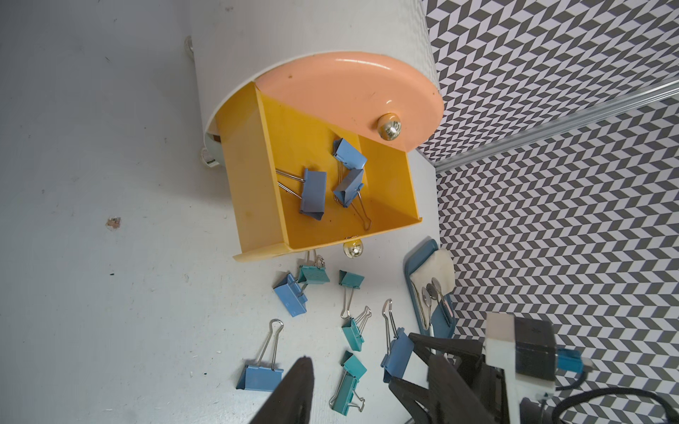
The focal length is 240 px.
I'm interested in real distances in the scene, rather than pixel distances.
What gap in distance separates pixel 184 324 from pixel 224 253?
81mm

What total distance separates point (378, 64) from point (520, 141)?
0.807 m

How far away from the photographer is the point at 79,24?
0.224 m

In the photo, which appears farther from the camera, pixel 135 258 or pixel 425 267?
pixel 425 267

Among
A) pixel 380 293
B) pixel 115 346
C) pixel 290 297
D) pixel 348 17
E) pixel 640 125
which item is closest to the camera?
pixel 348 17

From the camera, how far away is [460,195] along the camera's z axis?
2.910 ft

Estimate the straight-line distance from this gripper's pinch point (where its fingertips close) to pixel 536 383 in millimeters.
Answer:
159

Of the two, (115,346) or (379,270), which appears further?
(379,270)

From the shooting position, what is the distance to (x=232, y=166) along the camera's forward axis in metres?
0.200

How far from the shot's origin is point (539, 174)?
745 mm

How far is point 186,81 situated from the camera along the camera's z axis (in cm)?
28.6

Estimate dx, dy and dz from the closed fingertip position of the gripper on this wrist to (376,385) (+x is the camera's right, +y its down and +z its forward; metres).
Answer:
(0.034, 0.247, 0.383)

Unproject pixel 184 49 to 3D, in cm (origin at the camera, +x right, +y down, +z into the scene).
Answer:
(-21.3, -20.3, 29.0)

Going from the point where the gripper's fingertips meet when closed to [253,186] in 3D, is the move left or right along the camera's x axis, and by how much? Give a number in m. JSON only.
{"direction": "left", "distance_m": 0.082}

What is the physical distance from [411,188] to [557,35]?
47.5cm

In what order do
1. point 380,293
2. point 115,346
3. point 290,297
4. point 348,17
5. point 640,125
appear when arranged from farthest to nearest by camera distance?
point 640,125 → point 380,293 → point 290,297 → point 115,346 → point 348,17

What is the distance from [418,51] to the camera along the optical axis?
190 mm

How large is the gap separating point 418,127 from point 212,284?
290 millimetres

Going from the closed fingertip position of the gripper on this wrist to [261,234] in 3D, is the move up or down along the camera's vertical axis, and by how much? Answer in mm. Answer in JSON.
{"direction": "up", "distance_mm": 44}

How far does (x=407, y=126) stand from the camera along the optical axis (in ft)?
0.823

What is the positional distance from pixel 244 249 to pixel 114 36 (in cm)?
25.1

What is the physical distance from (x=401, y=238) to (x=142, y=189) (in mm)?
531

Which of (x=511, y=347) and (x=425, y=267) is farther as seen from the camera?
(x=425, y=267)

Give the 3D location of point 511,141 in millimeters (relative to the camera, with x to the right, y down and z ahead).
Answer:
(503, -266, 788)

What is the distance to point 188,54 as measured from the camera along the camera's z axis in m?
0.292

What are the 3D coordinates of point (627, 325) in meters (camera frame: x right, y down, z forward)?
(0.671, 0.228, 0.589)

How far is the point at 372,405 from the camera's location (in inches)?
18.25
